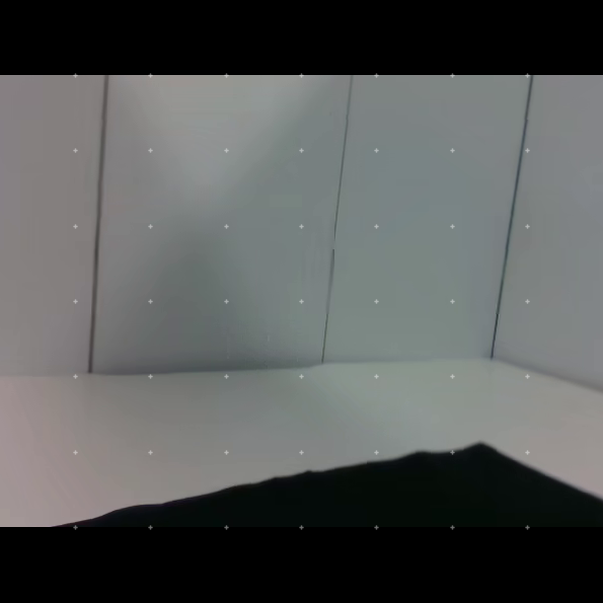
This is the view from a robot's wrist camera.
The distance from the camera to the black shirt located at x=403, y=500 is 55 centimeters.
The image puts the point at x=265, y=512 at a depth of 51 centimeters.
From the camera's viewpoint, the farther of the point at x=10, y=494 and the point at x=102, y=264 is the point at x=102, y=264.
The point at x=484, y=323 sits 126 centimeters from the camera.
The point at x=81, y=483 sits 53 centimeters from the camera.
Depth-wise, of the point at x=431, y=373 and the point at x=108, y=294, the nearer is the point at x=108, y=294.
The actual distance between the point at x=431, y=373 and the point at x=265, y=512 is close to 63 centimeters.
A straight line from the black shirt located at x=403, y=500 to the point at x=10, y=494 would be 33 centimeters long.
